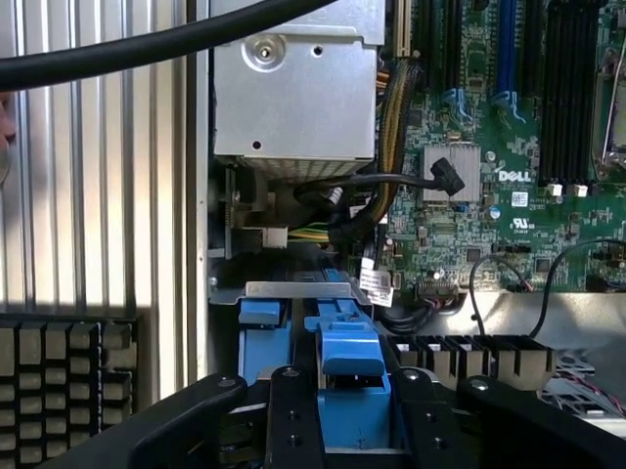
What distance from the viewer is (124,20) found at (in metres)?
0.30

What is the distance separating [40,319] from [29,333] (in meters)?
0.01

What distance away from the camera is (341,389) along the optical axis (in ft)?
0.35

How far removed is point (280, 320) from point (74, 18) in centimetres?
30.2

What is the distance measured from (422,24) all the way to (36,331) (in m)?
0.37

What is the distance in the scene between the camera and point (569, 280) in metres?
0.31

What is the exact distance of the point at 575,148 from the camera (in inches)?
11.86

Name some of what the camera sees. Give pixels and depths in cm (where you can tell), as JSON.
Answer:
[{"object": "metal bracket", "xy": [284, 290], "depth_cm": 16.3}, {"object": "disk", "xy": [347, 337], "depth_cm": 11.7}, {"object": "loose black cables", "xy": [391, 181]}, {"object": "power supply", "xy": [293, 78], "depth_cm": 14.6}]

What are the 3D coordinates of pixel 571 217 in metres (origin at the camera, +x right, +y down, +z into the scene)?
(0.210, -0.017, 0.309)

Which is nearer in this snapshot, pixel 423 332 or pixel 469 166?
pixel 469 166

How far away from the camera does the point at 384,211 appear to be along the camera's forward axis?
0.750 feet

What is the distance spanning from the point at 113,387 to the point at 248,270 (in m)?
0.18

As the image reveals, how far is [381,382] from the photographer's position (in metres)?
0.11

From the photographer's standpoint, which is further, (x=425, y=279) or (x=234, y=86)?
(x=425, y=279)

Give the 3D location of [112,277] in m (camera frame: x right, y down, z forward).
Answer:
(-0.165, 0.032, 0.316)

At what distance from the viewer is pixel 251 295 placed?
0.531 ft

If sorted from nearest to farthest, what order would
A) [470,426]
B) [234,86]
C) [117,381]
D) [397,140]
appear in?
1. [470,426]
2. [234,86]
3. [397,140]
4. [117,381]

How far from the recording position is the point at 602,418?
237 mm
